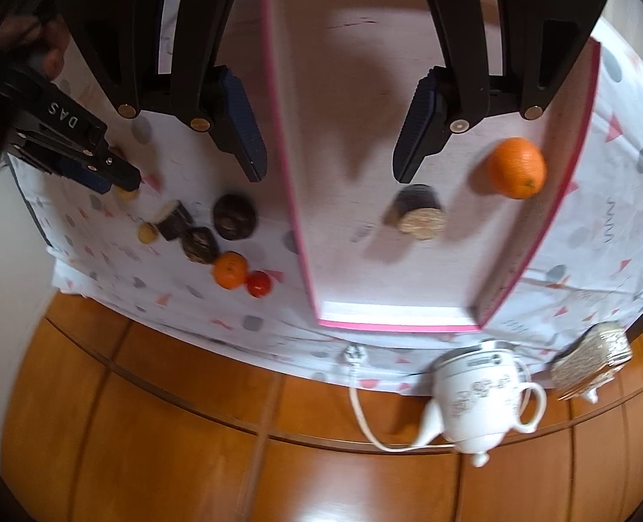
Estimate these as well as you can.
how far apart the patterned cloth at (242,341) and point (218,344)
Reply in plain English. About 8.4 centimeters apart.
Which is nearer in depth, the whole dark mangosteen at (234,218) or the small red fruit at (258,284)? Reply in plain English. Looks like the whole dark mangosteen.
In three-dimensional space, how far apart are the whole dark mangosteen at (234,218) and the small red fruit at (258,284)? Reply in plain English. Approximately 9.4 centimeters.
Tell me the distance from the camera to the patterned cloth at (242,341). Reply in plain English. It's 45.0 centimeters away.
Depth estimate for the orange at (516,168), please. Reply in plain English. Estimated at 11.8 centimeters.
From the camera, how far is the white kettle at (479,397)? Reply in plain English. Somewhere near 29.6 centimeters.
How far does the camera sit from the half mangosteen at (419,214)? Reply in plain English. Close to 16.6 centimeters.
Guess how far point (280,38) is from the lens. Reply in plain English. Approximately 10.8 centimeters.
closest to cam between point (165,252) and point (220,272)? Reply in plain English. Point (220,272) sits closer.
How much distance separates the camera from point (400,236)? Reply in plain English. 21.5 centimeters from the camera.
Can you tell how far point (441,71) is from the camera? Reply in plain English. Around 5.8 centimeters.
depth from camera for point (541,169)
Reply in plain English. About 11.4 centimeters.
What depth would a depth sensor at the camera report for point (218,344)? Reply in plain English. Roughly 49.5 centimeters from the viewpoint.
